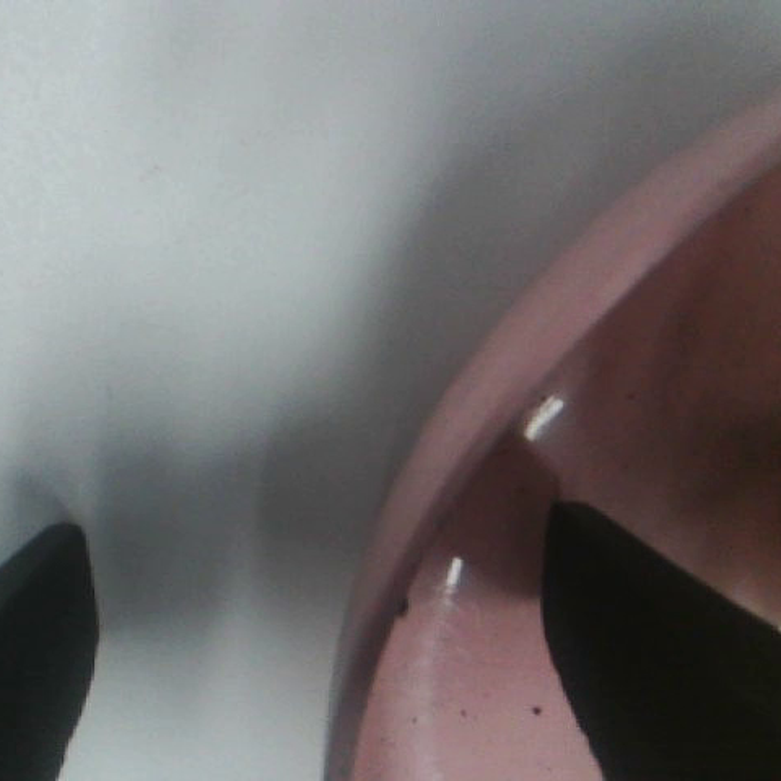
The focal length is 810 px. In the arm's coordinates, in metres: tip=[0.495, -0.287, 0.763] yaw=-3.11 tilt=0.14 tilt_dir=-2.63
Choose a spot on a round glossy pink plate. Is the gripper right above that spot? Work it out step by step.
Round glossy pink plate: at (427, 479)
Going straight down, the gripper lands at: (305, 572)
Offset right in the picture ≈ 0.017 m
Offset up in the picture ≈ 0.017 m
Picture right, in the arm's axes = (cos(yaw), sin(yaw)) = (cos(-3.11), sin(-3.11)) = (-1.000, -0.032)
Picture up, in the arm's axes = (-sin(yaw), cos(yaw)) = (0.032, -1.000)
Move = offset right * picture right + offset up * picture up = 0.017 * (-1.000, -0.032) + 0.017 * (0.032, -1.000) = (-0.016, -0.018) m
New position = tip + move = (0.495, -0.287) + (-0.016, -0.018) = (0.479, -0.305) m
Length of the move = sqrt((-0.016)^2 + (-0.018)^2) = 0.024 m
Lined up (within 0.02 m)? 0.024 >= 0.02, so no
